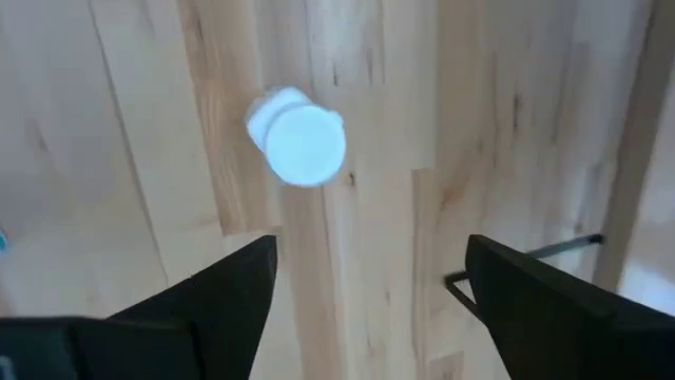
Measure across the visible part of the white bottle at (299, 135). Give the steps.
Actual span ~ 3.8 cm
Endpoints: (266, 158), (335, 111)
Span in pixels = sqrt((335 - 266)**2 + (158 - 111)**2) = 83 px
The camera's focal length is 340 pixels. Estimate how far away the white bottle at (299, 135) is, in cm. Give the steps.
Distance = focal length * actual span / span in pixels = 340 * 3.8 / 83 = 15.6 cm
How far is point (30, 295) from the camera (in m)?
0.217
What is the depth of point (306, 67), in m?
0.228
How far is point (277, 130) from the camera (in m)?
0.152
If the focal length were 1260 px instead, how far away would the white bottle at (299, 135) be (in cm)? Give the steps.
Distance = focal length * actual span / span in pixels = 1260 * 3.8 / 83 = 57.7 cm
